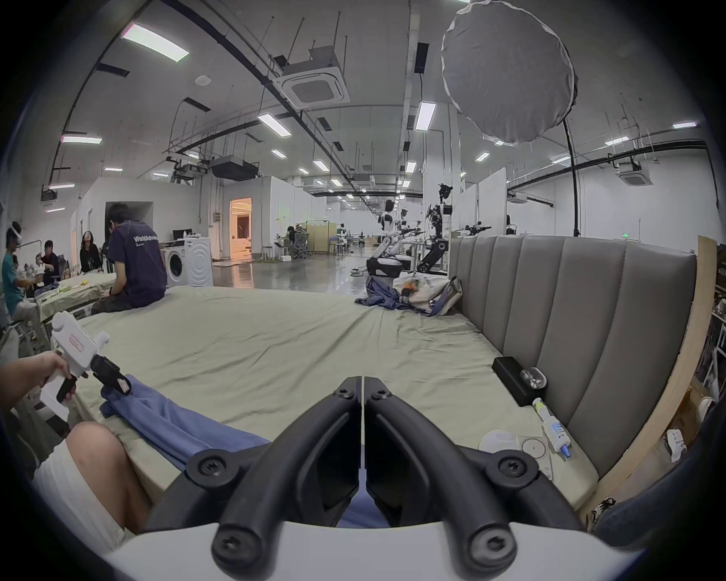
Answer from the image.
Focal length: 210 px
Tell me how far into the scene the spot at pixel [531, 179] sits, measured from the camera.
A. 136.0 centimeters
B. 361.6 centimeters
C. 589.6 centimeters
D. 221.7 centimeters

C. 589.6 centimeters

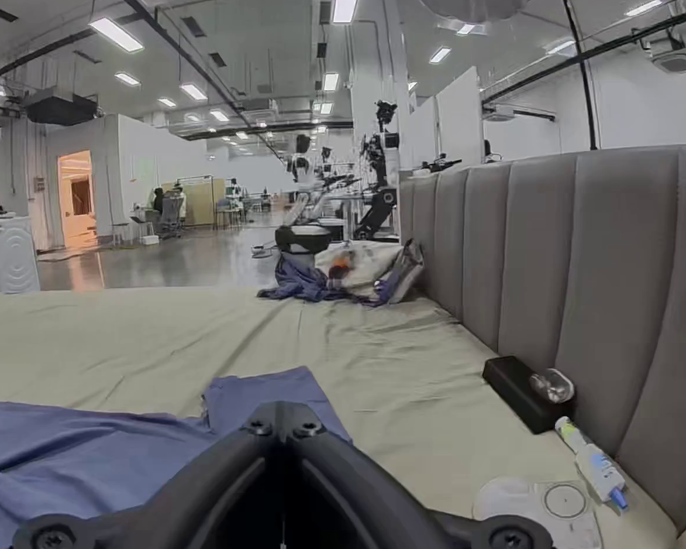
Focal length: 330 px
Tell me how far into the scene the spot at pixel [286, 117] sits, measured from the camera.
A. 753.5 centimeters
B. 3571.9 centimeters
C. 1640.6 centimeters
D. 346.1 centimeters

A. 753.5 centimeters

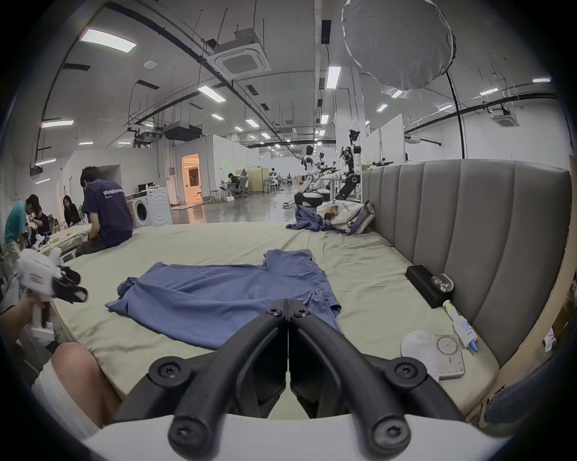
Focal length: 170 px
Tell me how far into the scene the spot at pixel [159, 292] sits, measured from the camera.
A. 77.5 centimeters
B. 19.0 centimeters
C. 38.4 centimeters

C. 38.4 centimeters

